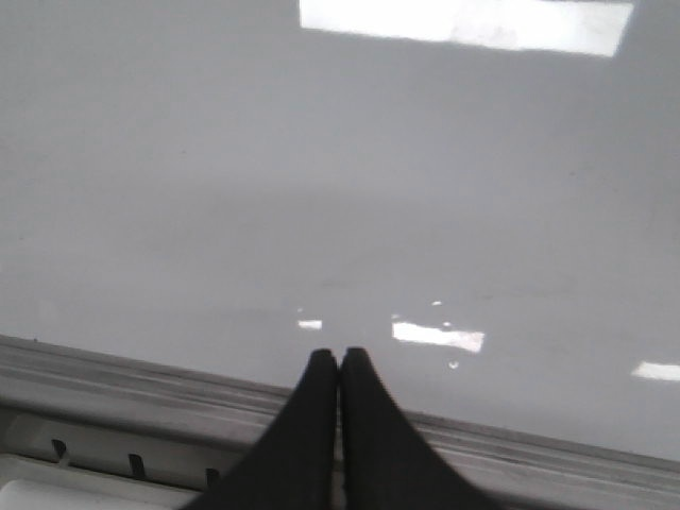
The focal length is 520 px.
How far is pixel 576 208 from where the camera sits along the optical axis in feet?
0.537

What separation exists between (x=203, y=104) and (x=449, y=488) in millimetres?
142

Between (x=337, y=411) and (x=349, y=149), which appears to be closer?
(x=337, y=411)

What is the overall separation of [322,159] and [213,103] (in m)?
0.040

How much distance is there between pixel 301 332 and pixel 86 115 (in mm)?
100

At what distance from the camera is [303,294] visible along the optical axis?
16.6cm

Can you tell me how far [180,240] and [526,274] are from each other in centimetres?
11.1

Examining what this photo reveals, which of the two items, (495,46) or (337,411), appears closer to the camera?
(337,411)

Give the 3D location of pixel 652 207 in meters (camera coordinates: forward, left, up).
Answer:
(0.163, -0.096, 0.011)

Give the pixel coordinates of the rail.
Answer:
[129, 372]

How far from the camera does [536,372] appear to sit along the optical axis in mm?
162

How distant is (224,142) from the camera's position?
169 mm

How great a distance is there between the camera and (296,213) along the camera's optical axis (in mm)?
167

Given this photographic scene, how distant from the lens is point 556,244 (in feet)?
0.536

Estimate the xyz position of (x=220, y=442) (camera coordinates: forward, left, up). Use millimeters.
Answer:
(160, 38, -61)

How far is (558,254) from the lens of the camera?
0.536ft

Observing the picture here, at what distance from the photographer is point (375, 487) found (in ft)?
0.219

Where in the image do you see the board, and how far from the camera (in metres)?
(340, 191), 0.167 metres
